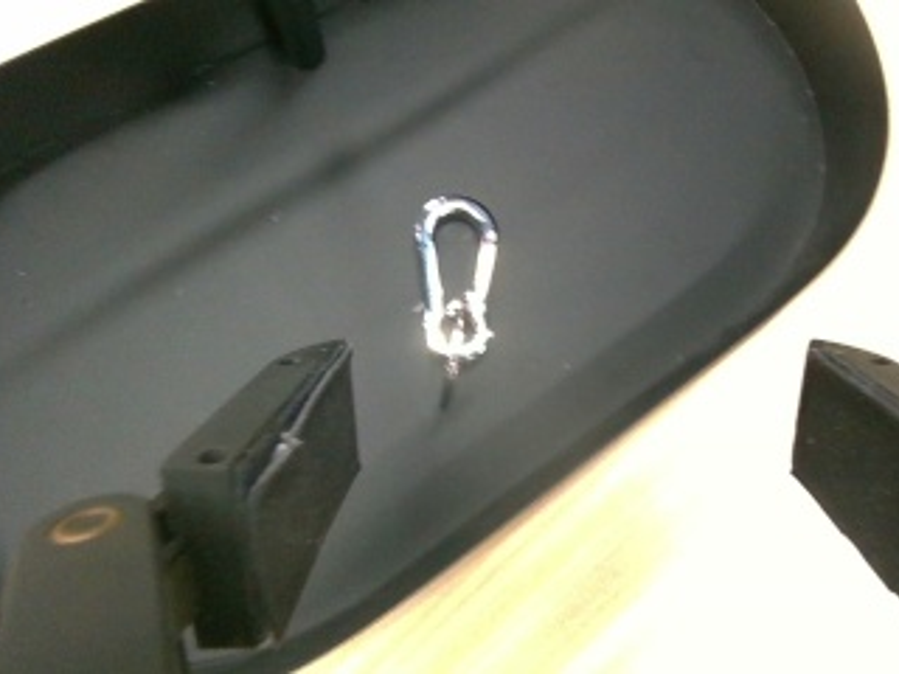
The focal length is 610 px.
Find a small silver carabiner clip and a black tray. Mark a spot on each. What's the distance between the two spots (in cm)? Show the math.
Small silver carabiner clip: pixel (456, 329), depth ≈ 17.6 cm
Black tray: pixel (175, 186), depth ≈ 17.0 cm
Difference in the image plane ≈ 8.8 cm
Depth difference = 17.6 - 17.0 = 0.6 cm
Total distance = sqrt(difference in the image plane^2 + depth difference^2) = sqrt(8.8^2 + 0.6^2) = 8.8 cm
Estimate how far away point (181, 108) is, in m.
0.174
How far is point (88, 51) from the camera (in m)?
0.152
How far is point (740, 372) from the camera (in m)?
0.190
